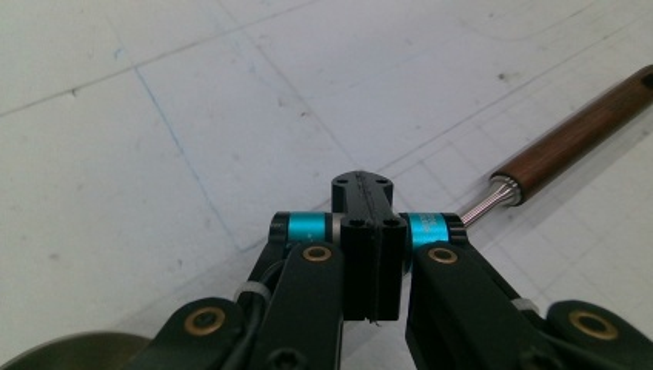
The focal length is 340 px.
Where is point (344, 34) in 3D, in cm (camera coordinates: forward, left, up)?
(20.3, -1.1, 9.1)

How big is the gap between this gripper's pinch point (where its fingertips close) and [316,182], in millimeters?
40

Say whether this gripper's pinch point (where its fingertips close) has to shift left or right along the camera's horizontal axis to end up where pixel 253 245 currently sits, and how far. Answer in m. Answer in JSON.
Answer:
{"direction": "left", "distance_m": 0.039}

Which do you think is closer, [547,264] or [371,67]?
[547,264]

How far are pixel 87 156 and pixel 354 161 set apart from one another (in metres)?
0.123

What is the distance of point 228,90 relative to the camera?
17.6cm

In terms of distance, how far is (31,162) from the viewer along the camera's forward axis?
0.149 meters

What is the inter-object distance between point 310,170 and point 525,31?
6.79 inches

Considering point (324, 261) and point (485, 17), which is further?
point (485, 17)

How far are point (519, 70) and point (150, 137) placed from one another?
0.203 meters

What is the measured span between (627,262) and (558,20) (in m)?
0.165

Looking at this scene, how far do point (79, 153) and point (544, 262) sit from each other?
0.208m

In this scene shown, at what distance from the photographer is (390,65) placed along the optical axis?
190 millimetres

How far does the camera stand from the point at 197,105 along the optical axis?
170 mm

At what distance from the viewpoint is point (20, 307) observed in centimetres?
11.9

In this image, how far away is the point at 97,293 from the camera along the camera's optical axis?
0.401 ft

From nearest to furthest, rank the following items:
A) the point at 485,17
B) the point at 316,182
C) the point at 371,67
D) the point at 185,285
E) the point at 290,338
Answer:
the point at 290,338, the point at 185,285, the point at 316,182, the point at 371,67, the point at 485,17

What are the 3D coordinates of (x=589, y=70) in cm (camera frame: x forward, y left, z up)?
(19.4, -15.3, 6.7)

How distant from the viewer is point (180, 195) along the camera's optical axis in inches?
5.66

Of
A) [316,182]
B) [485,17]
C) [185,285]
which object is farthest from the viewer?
[485,17]

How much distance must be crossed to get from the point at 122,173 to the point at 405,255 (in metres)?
0.131

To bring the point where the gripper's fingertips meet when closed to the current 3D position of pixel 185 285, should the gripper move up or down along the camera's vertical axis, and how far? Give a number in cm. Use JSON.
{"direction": "down", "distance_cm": 3.0}

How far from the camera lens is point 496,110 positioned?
175 millimetres

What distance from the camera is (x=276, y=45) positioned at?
19.6 cm

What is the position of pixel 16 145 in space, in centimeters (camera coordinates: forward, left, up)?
(15.4, 14.4, 1.8)

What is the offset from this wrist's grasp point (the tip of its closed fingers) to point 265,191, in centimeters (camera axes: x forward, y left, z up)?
(3.3, 3.6, 0.4)

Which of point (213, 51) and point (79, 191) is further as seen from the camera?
point (213, 51)
